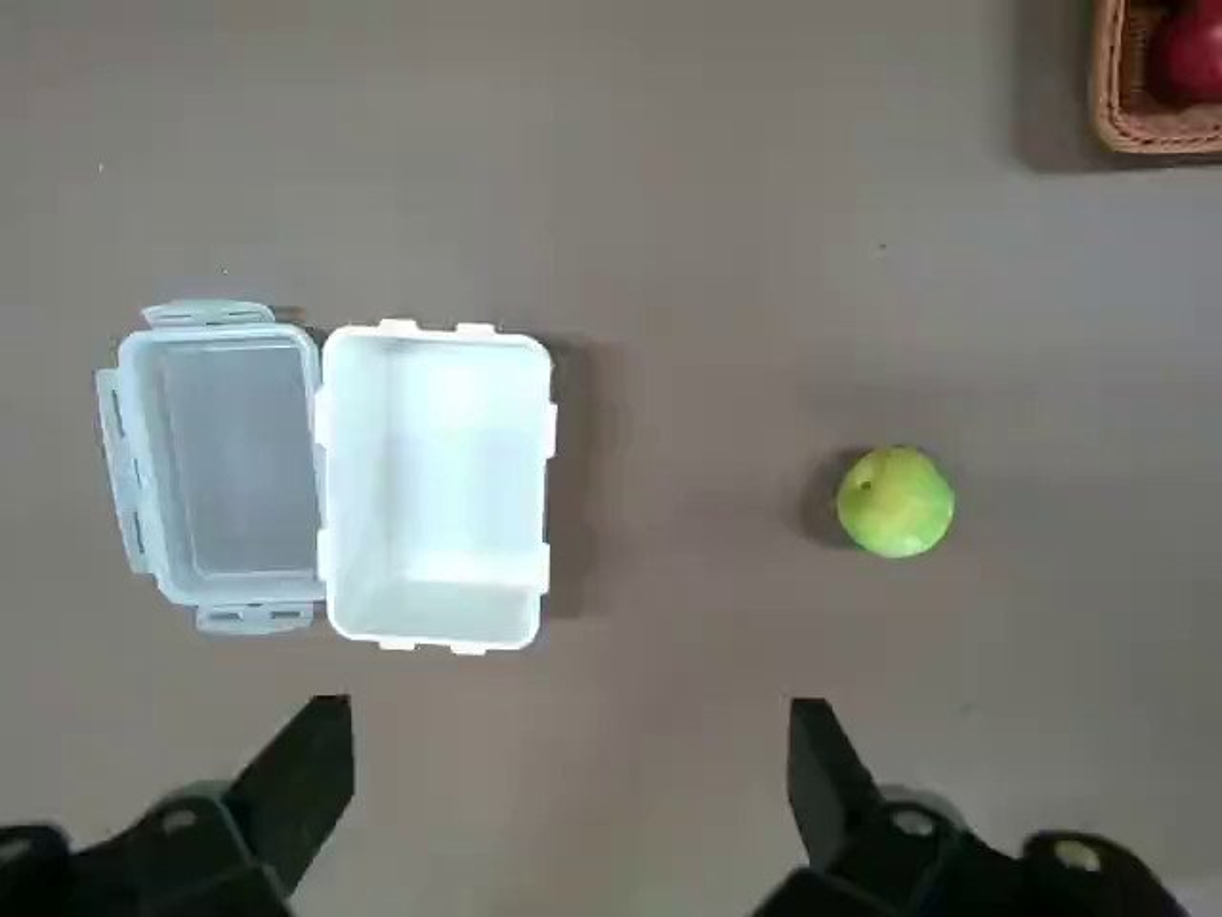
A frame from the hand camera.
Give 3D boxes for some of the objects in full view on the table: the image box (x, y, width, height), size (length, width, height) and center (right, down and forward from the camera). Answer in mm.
green apple: [836, 445, 119, 113], [80, 78, 57], [214, 32, 572] mm
white plastic container: [97, 300, 459, 353], [364, 256, 102], [-226, 21, 554] mm

